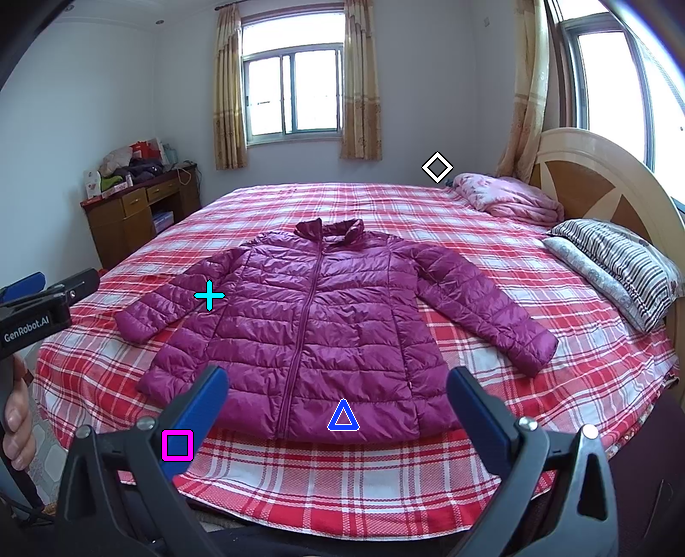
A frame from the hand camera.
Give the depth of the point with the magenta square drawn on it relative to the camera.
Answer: 6.5 cm.
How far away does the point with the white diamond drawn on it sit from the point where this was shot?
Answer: 213.6 cm.
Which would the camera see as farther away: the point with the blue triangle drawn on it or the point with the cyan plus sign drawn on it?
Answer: The point with the cyan plus sign drawn on it.
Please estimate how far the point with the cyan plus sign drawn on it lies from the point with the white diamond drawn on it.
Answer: 237.2 cm.
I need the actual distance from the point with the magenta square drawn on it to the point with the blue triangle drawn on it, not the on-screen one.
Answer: 25.2 cm.
